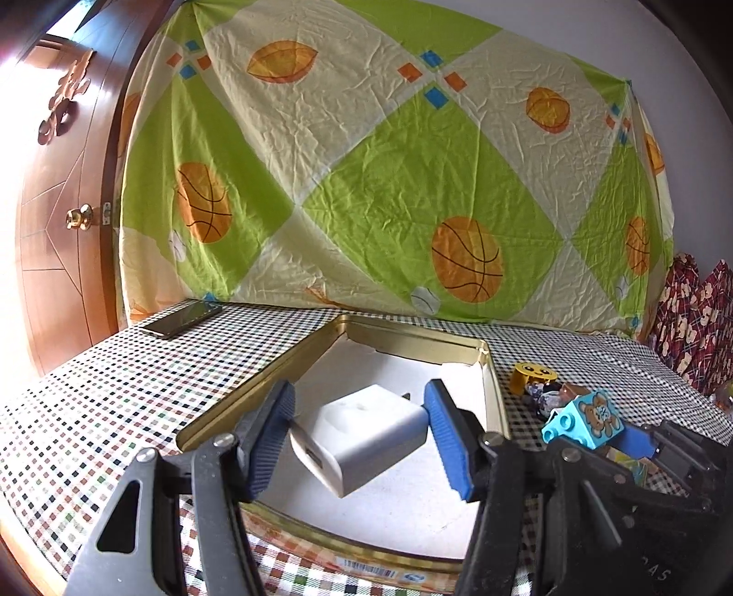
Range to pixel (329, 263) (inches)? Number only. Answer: 20.0
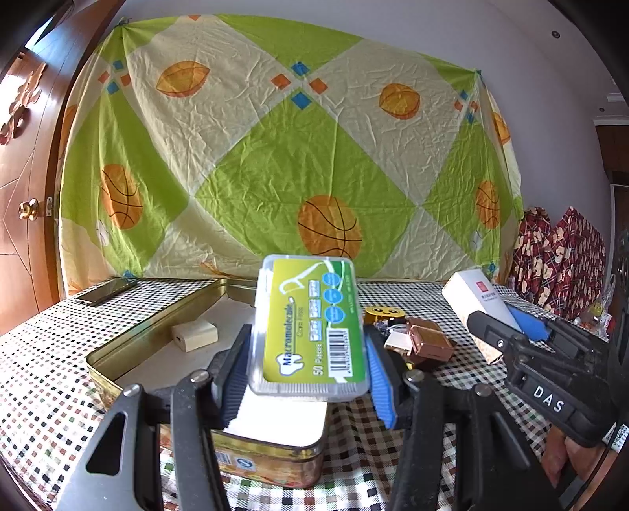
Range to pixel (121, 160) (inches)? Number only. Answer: 15.7
